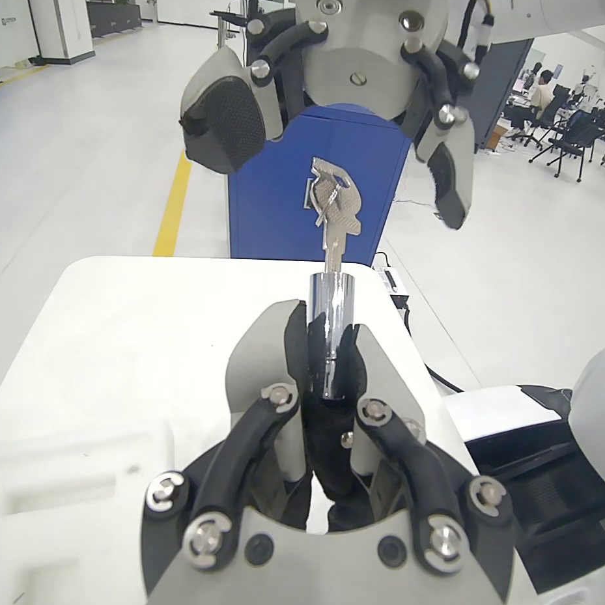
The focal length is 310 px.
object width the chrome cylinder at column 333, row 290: 16 mm
